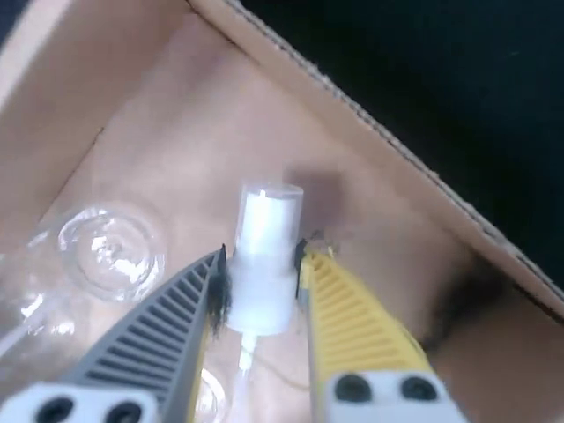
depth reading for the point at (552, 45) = 13 centimetres
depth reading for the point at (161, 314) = 10 centimetres
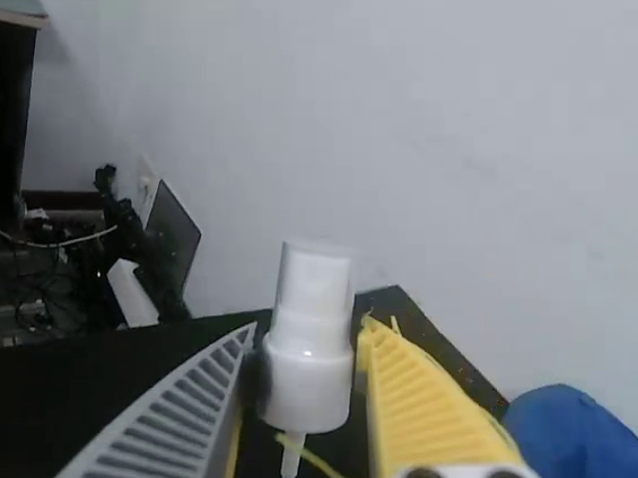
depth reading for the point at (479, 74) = 71 centimetres
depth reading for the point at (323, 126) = 97 centimetres
